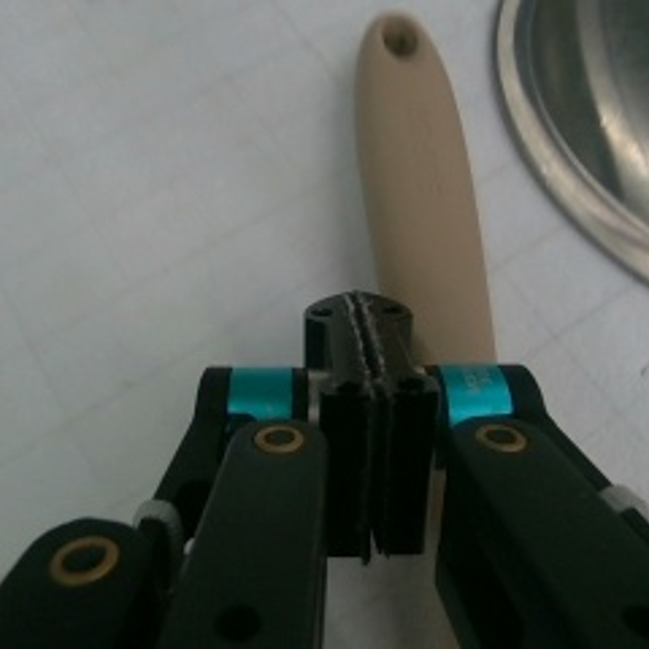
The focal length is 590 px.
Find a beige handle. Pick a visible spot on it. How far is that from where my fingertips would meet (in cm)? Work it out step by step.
Where the fingertips would meet: at (338, 357), depth: about 11.2 cm
Beige handle: at (409, 131), depth: about 12.6 cm
Ahead = object depth - fingertip depth = 12.6 - 11.2 = 1.4 cm
Right of the fingertips: about 1.6 cm
Down from the fingertips: about -4.8 cm
Total distance = sqrt(ahead^2 + right^2 + down^2) = sqrt(1.4^2 + 1.6^2 + (-4.8)^2) = 5.2 cm
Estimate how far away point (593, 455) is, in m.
0.12
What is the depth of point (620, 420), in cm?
11.9
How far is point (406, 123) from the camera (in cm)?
12.7
